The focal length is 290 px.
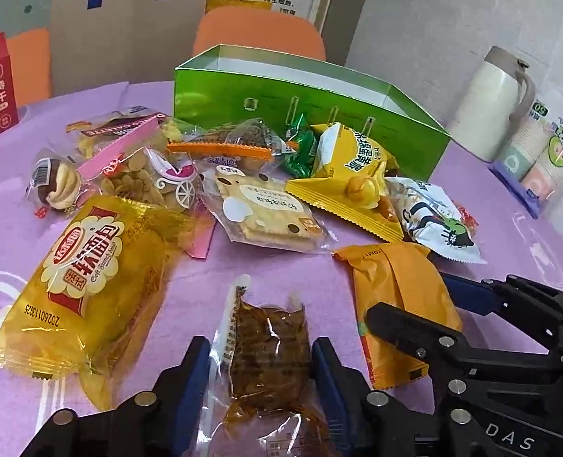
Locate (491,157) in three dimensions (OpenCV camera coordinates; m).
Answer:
(0.459, -0.173, 0.499)

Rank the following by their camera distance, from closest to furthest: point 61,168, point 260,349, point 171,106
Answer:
point 260,349 → point 61,168 → point 171,106

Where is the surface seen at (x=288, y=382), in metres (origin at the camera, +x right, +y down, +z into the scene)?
(0.003, 0.057, 0.096)

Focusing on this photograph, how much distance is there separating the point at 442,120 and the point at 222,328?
2.660 feet

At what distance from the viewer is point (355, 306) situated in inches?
6.18

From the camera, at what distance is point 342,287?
0.165 m

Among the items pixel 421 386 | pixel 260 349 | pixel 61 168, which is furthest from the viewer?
pixel 61 168

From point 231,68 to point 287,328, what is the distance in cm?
41.7

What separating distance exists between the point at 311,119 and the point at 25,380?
0.284 metres

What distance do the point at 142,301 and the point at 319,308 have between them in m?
0.091

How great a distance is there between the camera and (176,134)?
218mm

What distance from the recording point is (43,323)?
0.070 m

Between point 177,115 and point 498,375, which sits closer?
point 498,375

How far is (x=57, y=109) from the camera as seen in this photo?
0.937 ft

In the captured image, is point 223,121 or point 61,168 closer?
point 61,168

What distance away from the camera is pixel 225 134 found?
0.610ft

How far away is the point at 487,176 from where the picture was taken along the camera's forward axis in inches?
17.04

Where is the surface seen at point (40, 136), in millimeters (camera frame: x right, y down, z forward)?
(-267, -118, 230)

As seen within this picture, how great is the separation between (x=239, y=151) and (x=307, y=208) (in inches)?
2.25

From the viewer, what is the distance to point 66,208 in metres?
0.154

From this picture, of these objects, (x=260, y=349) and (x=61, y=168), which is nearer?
(x=260, y=349)

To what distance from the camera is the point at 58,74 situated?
516 mm

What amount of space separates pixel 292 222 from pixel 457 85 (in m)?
0.746
